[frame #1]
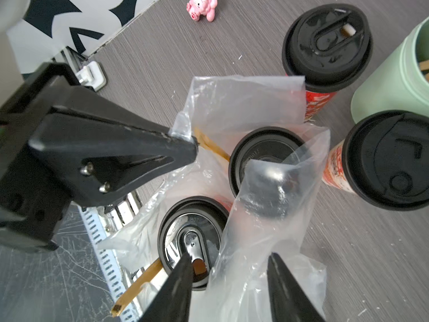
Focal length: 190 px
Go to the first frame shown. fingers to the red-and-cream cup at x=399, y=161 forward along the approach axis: 0.083 m
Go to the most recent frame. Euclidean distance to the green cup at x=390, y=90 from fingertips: 0.267 m
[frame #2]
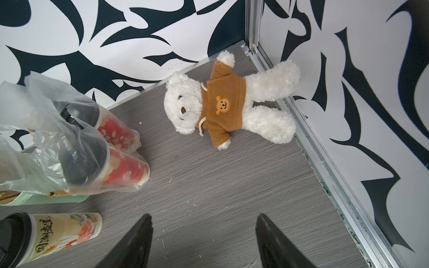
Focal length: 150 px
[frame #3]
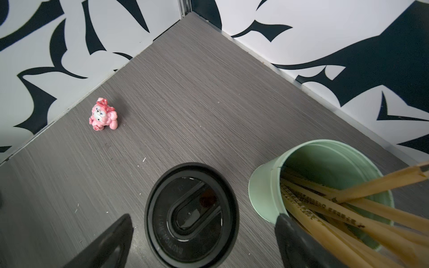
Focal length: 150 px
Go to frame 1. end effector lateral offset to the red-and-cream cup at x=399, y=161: right 0.142 m
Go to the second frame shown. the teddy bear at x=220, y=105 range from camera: 0.352 m
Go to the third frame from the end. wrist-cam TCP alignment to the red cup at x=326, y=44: right 0.092 m, up 0.093 m
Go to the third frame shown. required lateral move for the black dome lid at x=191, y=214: left
